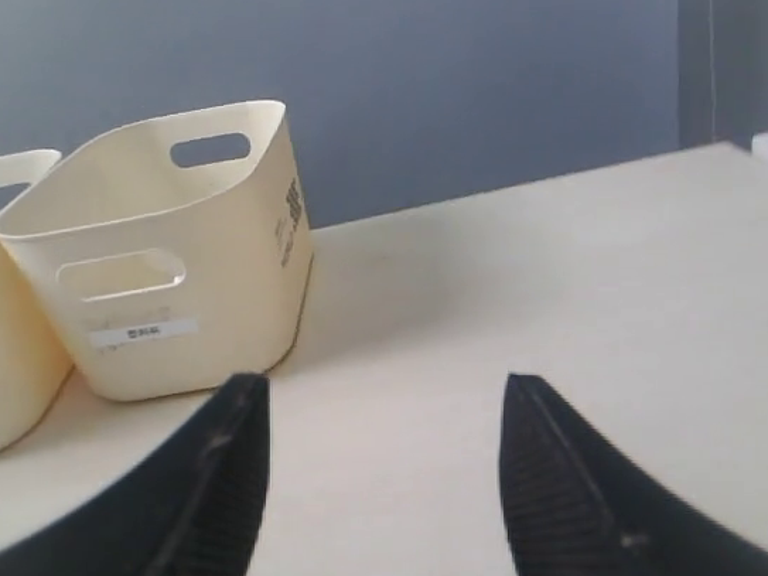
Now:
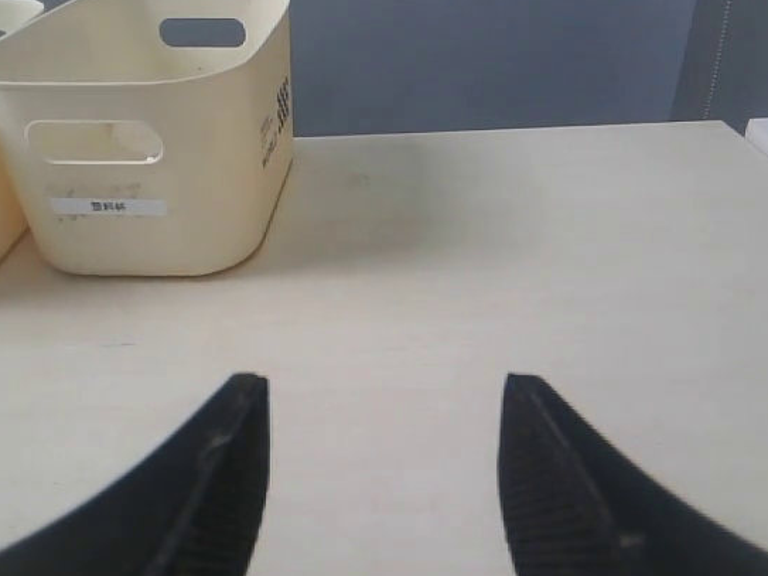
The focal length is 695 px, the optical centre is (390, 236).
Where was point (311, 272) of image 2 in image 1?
[345, 361]
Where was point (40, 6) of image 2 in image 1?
[57, 154]
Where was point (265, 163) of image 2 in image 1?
[284, 264]
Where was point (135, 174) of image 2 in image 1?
[163, 298]
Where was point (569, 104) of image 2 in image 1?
[574, 147]
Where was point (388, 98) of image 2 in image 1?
[397, 174]
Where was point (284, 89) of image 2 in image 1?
[294, 189]
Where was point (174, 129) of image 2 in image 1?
[193, 249]
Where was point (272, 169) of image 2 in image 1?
[293, 267]
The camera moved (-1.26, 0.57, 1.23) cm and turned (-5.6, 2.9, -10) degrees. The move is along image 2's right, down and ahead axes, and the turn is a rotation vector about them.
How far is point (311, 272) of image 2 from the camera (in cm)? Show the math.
In image 1: (345, 361)
Lens distortion: small
With the camera's turn undone = (345, 361) rotated by (5.6, -2.9, 10) degrees = (295, 280)
Parallax in x = 295 - 311 = -16 px
Pixels from centre = 295 - 390 = -95 px
Depth = (focal length * move right - pixels from centre * move ahead) / parallax = (695 * (-1.26) - (-95) * 1.23) / (-16) = (-875.7 - (-116.85)) / (-16) = -758.85 / (-16) = 47.4 cm
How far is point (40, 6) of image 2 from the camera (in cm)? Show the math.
In image 1: (57, 154)
Lens distortion: small
With the camera's turn undone = (57, 154) rotated by (5.6, -2.9, 10) degrees = (32, 18)
Parallax in y = 18 - 6 = 12 px
Pixels from centre = 18 - 236 = -218 px
Depth = (focal length * move down - pixels from centre * move ahead) / parallax = (695 * 0.57 - (-218) * 1.23) / 12 = (396.15 - (-268.14)) / 12 = 664.29 / 12 = 55.4 cm
